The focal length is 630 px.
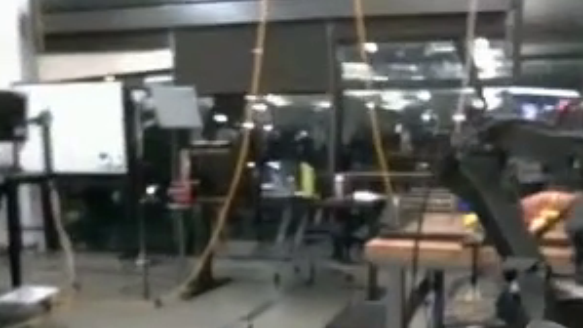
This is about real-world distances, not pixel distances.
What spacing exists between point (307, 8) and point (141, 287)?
8.637 feet

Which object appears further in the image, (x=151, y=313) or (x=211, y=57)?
(x=211, y=57)

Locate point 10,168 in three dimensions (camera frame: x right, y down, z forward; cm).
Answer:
(-185.9, 4.5, 433.0)

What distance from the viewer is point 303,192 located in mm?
4727

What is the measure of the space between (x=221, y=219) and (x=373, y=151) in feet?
4.32

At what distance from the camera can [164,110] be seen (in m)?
5.26

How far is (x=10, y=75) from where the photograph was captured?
570.9 cm

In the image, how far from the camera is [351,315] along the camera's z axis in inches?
100.89

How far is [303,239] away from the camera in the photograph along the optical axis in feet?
18.07

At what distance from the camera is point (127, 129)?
17.849ft

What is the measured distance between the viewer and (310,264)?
18.112ft

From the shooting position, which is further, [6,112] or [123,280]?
[123,280]

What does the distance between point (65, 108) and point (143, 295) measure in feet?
5.82

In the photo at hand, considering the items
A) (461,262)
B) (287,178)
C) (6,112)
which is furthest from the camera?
(287,178)

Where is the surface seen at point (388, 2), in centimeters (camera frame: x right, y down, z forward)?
(78.2, -126.2, 516.5)

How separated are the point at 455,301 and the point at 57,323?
263.9 centimetres

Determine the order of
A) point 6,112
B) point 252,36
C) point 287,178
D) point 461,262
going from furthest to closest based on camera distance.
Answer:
point 252,36 → point 287,178 → point 6,112 → point 461,262

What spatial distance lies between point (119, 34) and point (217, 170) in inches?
70.12

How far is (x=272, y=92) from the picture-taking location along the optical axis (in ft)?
17.40

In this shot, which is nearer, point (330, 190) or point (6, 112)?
point (6, 112)

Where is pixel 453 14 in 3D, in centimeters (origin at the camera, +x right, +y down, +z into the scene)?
(127.3, -115.6, 504.5)

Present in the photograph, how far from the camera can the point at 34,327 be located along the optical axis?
13.606ft

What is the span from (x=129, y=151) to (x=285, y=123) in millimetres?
1350
